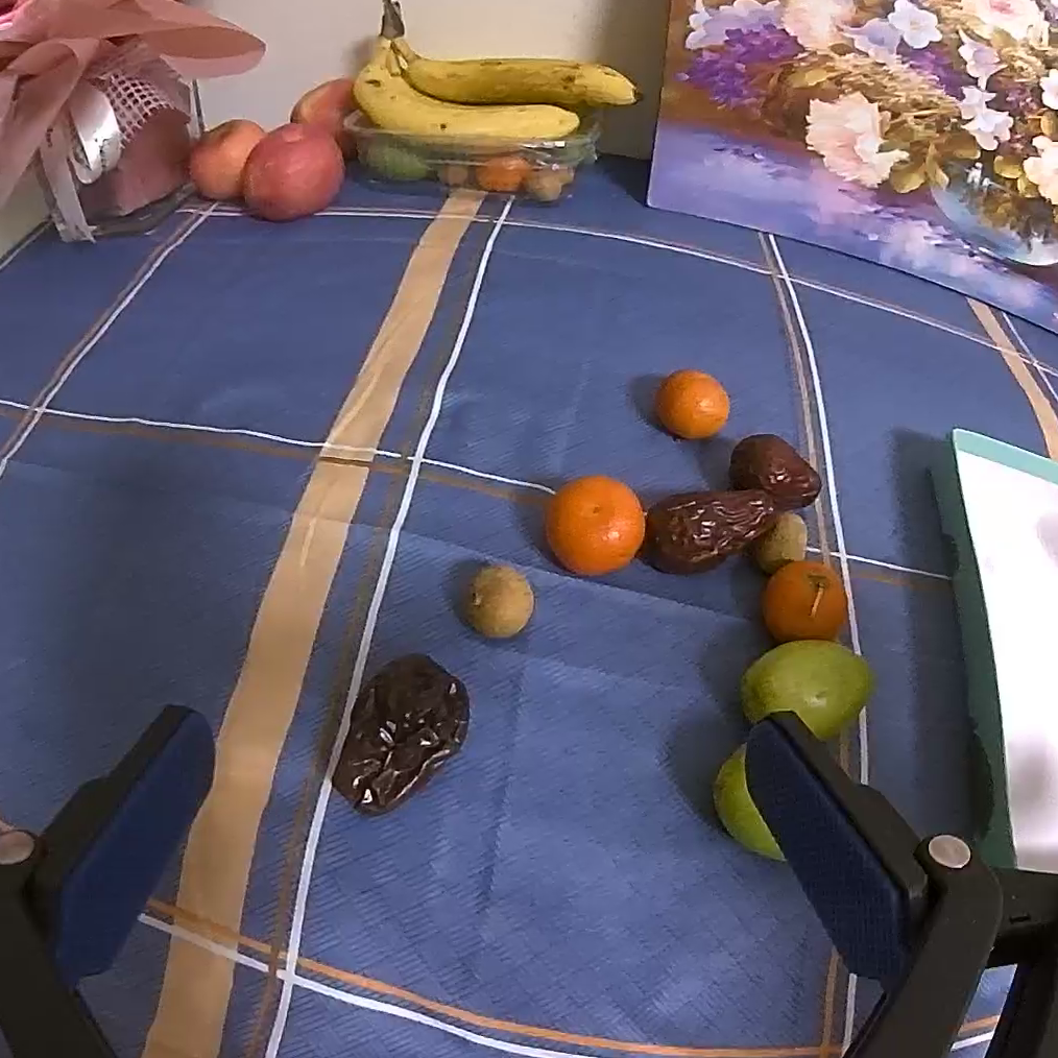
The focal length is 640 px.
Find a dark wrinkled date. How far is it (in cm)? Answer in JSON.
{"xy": [408, 724], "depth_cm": 19.5}
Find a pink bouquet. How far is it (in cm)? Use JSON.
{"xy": [59, 55], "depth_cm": 25.2}
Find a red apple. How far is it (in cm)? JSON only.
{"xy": [292, 172], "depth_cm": 38.7}
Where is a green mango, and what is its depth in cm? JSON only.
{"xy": [819, 681], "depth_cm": 19.5}
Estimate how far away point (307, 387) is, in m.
0.317
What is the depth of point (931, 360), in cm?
34.1
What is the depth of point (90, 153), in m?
0.311
